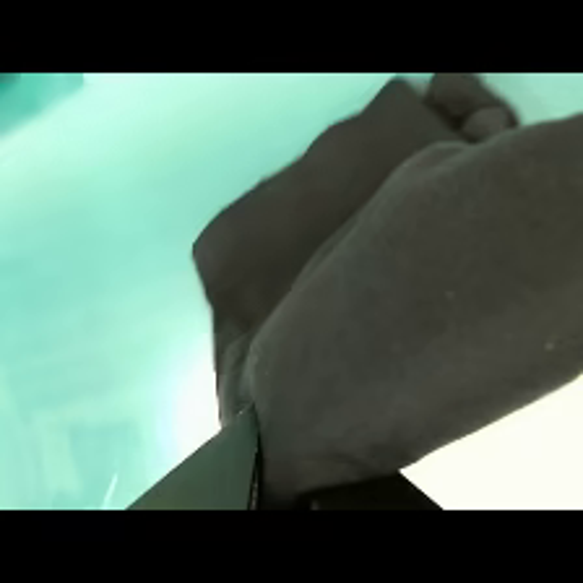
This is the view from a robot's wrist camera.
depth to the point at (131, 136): 44.9cm.
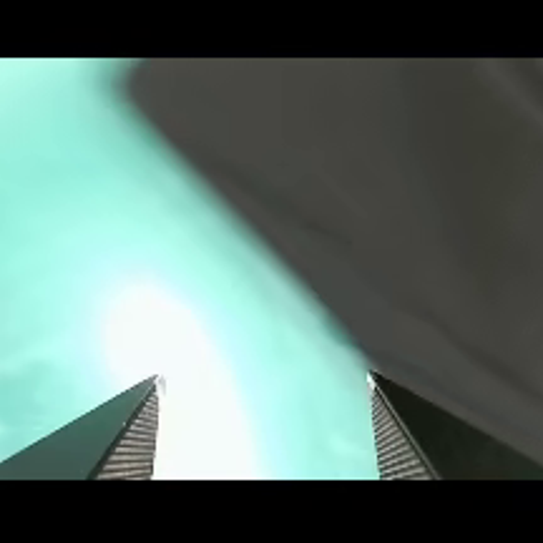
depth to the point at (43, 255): 42.0cm.
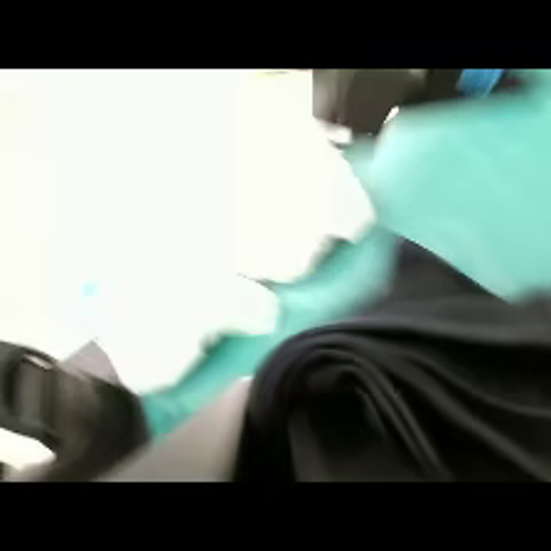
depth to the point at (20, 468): 11.4cm.
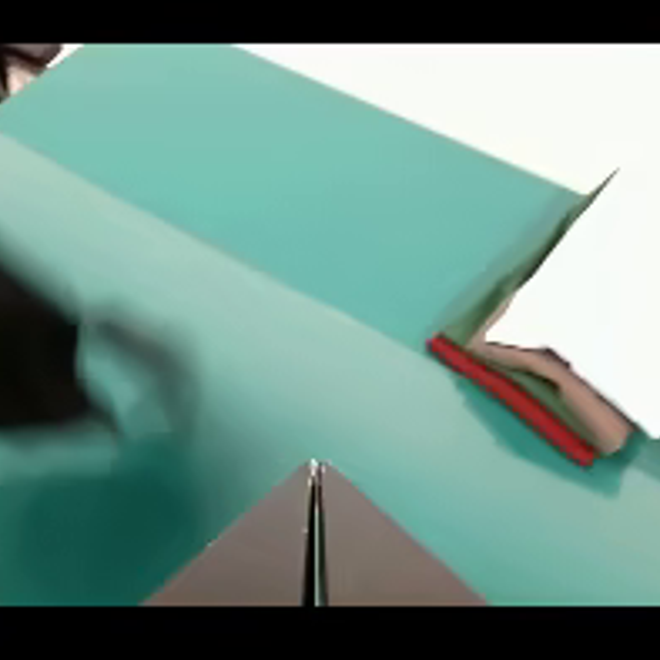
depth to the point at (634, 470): 68.8cm.
